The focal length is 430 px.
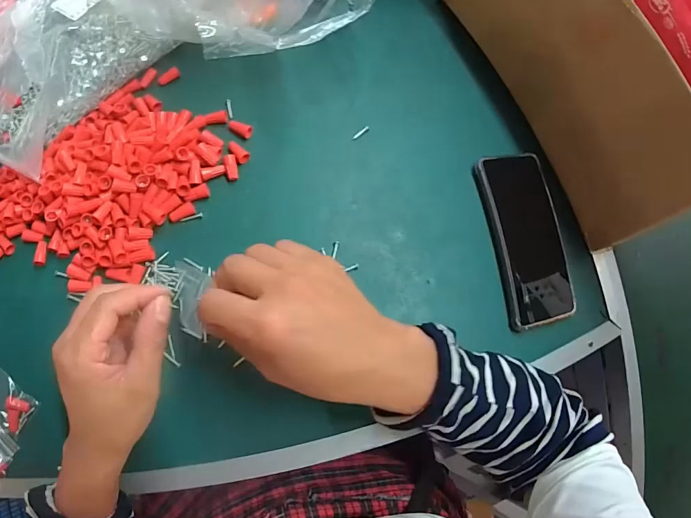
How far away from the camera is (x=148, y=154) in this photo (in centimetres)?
33.8

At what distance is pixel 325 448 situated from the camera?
12.31 inches

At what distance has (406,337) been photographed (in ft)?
0.80

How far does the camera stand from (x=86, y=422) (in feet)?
0.67

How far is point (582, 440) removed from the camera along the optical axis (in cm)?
26.1

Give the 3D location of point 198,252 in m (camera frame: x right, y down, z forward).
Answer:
(-0.124, -0.005, 0.344)

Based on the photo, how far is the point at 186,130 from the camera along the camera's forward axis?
1.163ft

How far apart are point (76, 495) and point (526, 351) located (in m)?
0.38

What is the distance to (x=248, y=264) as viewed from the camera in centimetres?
24.4

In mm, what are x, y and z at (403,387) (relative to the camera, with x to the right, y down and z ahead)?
(36, 72, 234)

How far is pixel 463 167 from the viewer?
404 millimetres

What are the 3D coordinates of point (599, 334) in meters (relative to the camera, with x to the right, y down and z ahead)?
(0.274, 0.078, 0.383)

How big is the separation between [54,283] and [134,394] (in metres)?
0.18

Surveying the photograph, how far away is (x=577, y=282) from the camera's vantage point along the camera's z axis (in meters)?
0.38
